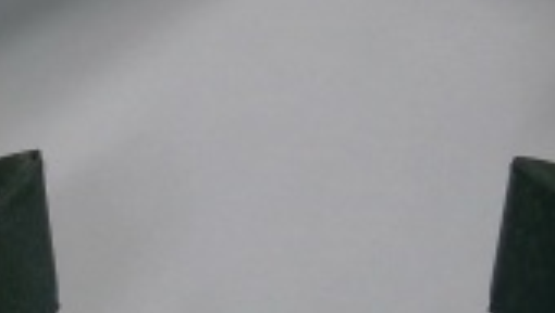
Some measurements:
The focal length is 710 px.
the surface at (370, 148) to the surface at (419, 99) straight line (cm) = 3.7
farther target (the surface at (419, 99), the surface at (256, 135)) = surface at (419, 99)
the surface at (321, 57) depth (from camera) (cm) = 27.1
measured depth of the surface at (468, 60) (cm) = 30.3
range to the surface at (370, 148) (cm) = 25.6
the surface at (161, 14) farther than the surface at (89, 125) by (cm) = 3.4
